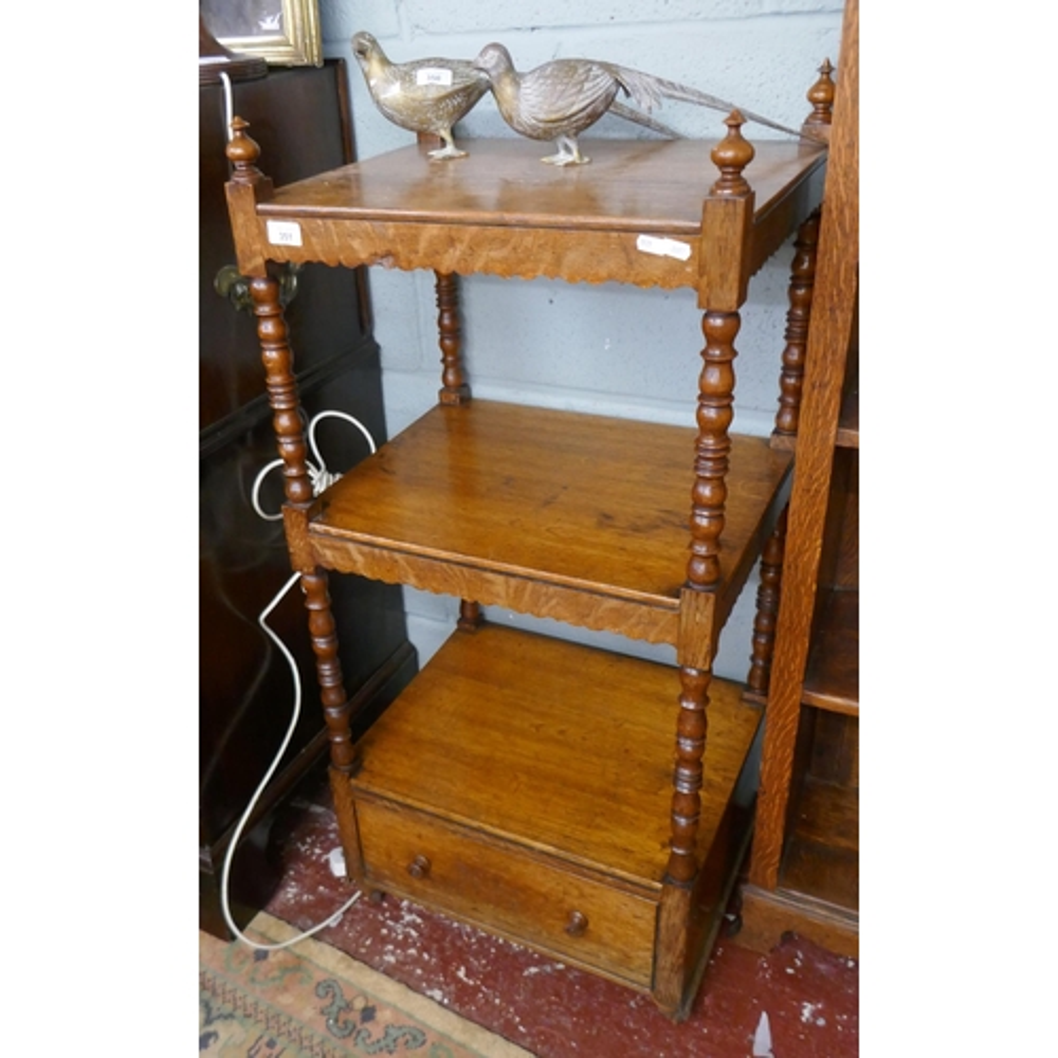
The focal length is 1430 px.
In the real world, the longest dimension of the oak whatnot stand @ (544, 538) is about 0.95 metres.
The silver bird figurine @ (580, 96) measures 0.10 metres across.
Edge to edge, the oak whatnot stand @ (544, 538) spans 0.56 metres.
